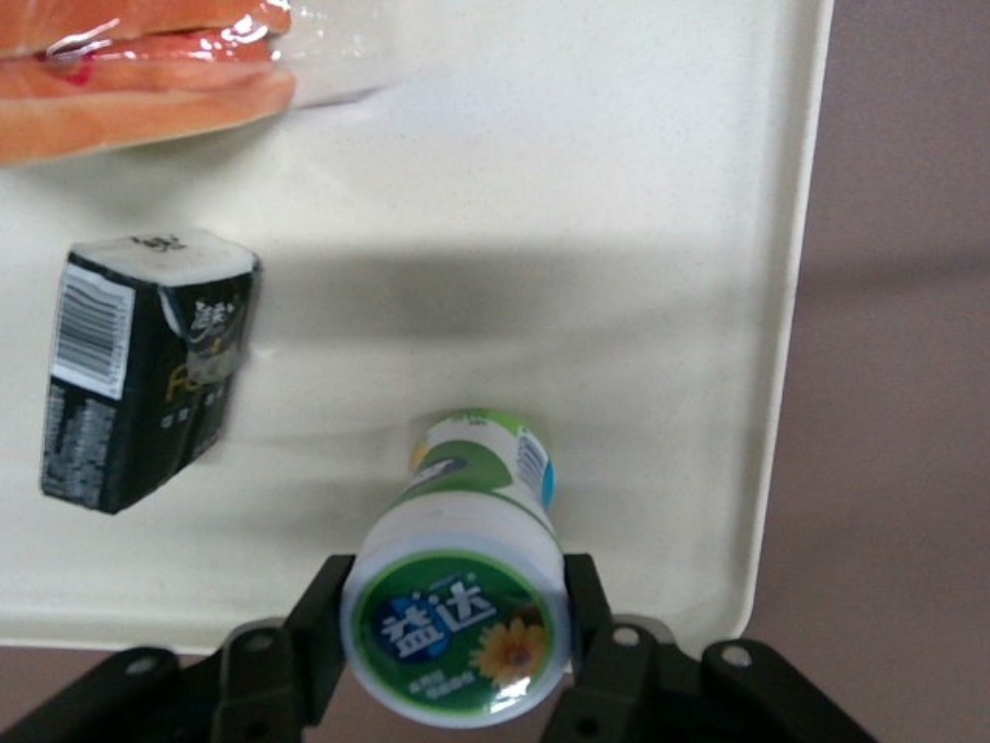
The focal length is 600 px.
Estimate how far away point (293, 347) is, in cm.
20.5
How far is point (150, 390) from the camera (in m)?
0.16
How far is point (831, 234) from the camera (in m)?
0.18
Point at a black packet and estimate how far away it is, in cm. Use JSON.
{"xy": [152, 305], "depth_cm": 14.9}
